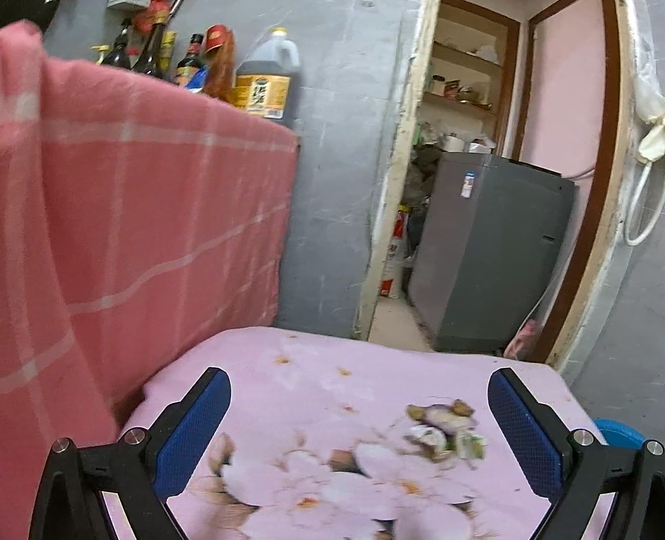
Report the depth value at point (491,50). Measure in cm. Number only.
149.0
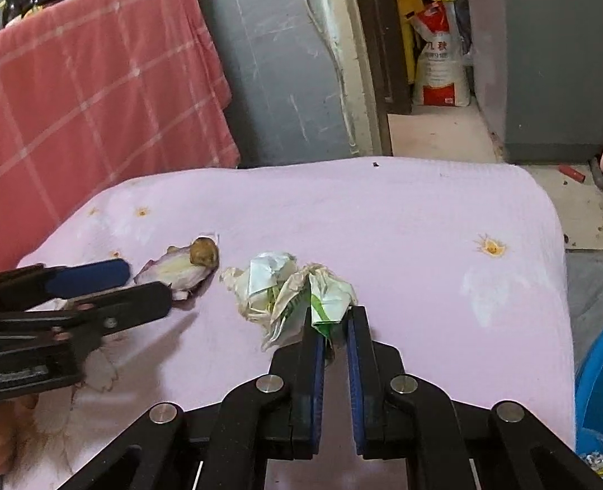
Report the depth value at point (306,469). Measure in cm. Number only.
10.2
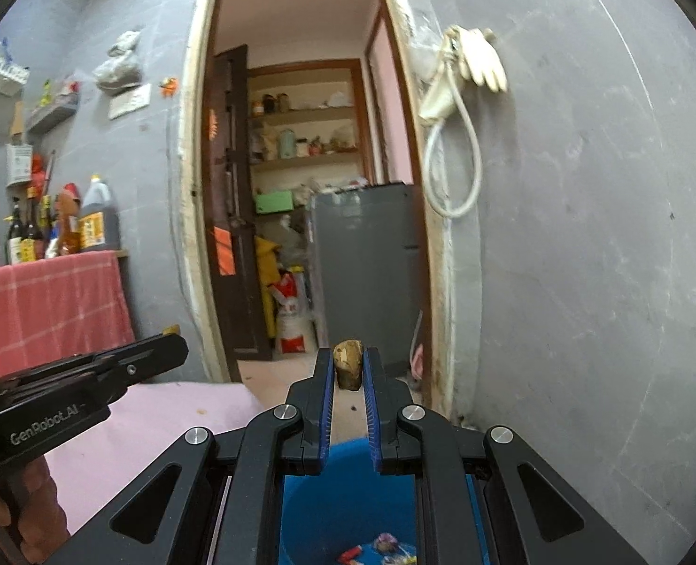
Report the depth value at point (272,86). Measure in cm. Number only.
184.4
